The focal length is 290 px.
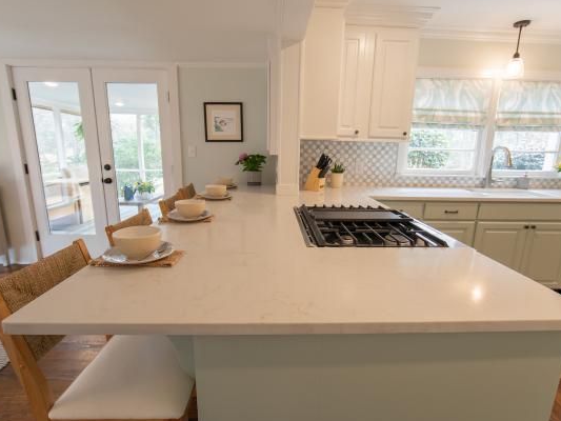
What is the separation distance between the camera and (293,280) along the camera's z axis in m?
0.78

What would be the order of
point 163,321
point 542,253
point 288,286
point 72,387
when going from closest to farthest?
point 163,321 → point 288,286 → point 72,387 → point 542,253

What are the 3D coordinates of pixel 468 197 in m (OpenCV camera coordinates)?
(1.61, -0.11, 2.36)

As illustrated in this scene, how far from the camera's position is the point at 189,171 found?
3.25 meters

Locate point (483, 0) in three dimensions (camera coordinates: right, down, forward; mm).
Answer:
(1542, -1591, 2069)

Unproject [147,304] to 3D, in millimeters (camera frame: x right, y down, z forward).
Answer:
(-303, 216, 674)

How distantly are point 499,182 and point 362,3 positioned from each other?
7.36 feet

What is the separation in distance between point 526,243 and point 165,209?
2968mm

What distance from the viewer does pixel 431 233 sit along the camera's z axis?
122 centimetres

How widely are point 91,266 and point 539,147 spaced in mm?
3943

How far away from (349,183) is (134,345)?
238 centimetres

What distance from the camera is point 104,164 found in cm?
319

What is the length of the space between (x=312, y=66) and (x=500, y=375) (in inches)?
84.1

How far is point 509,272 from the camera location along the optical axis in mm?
849

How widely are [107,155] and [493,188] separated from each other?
410 cm

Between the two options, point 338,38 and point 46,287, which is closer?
point 46,287

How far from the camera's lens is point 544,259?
2.47 meters

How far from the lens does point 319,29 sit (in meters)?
2.11

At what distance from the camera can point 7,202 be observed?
3228mm

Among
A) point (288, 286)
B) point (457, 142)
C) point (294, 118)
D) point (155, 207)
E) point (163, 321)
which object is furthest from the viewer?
point (155, 207)

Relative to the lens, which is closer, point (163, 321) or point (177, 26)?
point (163, 321)

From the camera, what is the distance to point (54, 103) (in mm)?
3097
